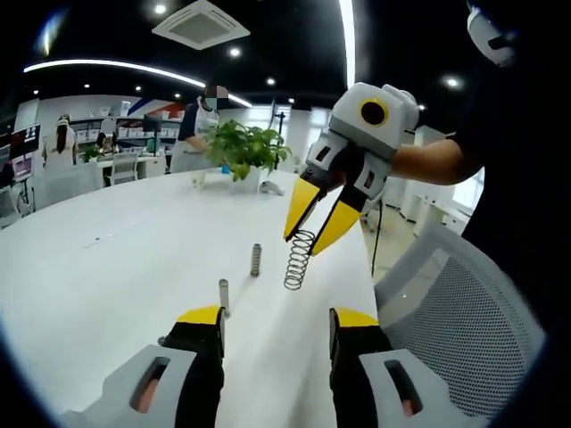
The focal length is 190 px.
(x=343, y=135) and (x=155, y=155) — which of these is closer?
(x=343, y=135)

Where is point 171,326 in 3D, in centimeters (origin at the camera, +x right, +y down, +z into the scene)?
(-13.5, 12.9, 17.6)

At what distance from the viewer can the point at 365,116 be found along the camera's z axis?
0.474 ft

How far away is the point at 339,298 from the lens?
0.915 feet

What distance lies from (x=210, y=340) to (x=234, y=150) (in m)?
0.787

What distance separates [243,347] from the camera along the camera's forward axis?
0.578ft

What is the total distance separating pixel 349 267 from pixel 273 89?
4979 millimetres

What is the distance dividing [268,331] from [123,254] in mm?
313

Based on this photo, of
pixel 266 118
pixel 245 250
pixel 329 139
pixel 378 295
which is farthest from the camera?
pixel 266 118

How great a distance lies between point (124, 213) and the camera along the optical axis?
0.439 m

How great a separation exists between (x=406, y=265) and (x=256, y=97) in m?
5.495

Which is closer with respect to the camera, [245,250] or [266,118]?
[245,250]

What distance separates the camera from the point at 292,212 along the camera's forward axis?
136 millimetres

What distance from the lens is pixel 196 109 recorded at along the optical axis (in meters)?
1.141

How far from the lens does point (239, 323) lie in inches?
8.25

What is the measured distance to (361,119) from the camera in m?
0.149

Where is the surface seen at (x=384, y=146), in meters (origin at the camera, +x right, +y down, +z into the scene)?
(0.102, -0.075, 0.158)

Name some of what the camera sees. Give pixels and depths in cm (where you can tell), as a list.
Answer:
- potted plant [245, 147]: 75.2 cm
- held spring [298, 259]
- short pin [256, 259]: 29.7 cm
- bare pin [224, 294]: 20.3 cm
- grey mesh chair [464, 312]
